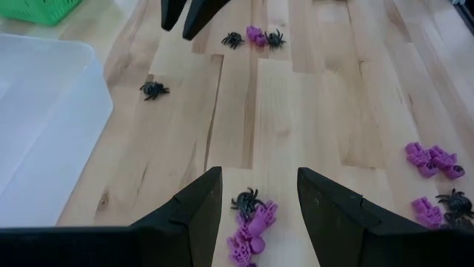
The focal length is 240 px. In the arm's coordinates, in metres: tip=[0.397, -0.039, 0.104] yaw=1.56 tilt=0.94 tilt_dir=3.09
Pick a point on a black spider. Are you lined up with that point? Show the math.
Black spider: at (234, 40)
Where the gripper would land if lowered straight down: (246, 227)
Offset right in the picture ≈ -0.012 m
Offset up in the picture ≈ 0.240 m
Picture right, in the arm's axes = (cos(yaw), sin(yaw)) = (cos(1.56), sin(1.56)) = (0.011, 1.000)
Picture up, in the arm's axes = (-sin(yaw), cos(yaw)) = (-1.000, 0.011)
Move = offset right × picture right + offset up × picture up = -0.012 × (0.011, 1.000) + 0.240 × (-1.000, 0.011) = (-0.240, -0.009) m
Target = tip + move = (0.397, -0.039) + (-0.240, -0.009) = (0.157, -0.048) m
Length of the move = √((-0.240)² + (-0.009)²) = 0.240 m
Lined up (within 0.02 m)? 0.240 ≥ 0.02, so no
